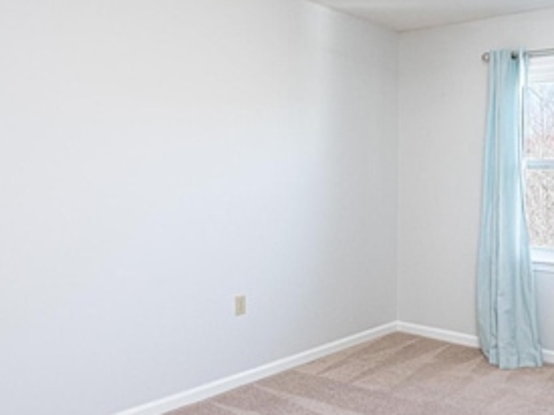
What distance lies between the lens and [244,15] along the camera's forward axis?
12.3 feet

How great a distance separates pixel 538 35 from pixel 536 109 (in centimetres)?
52

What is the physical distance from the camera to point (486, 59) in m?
4.11

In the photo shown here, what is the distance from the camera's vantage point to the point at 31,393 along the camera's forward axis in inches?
121

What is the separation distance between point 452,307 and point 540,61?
195cm

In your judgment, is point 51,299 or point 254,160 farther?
point 254,160

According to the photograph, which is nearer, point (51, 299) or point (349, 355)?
point (51, 299)

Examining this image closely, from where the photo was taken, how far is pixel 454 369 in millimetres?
3886

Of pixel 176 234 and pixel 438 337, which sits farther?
pixel 438 337

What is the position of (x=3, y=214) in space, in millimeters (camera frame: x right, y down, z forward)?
(-1122, 18, 2931)

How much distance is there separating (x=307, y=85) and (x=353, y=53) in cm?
56

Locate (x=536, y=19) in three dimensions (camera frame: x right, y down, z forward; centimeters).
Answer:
(179, -131, 384)

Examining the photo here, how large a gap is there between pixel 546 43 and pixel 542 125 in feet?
1.88

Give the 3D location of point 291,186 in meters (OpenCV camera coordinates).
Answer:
(0.12, -0.14, 4.09)

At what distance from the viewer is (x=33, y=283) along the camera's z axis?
3.03 metres

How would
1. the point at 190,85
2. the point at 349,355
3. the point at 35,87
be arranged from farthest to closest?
the point at 349,355
the point at 190,85
the point at 35,87

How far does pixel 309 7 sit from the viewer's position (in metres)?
4.11

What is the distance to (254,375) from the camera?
3899 mm

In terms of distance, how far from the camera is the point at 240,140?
3.79 m

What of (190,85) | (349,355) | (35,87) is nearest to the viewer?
(35,87)

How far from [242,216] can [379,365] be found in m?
1.35

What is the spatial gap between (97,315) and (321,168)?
5.68 ft

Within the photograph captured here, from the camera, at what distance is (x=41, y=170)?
9.93 ft
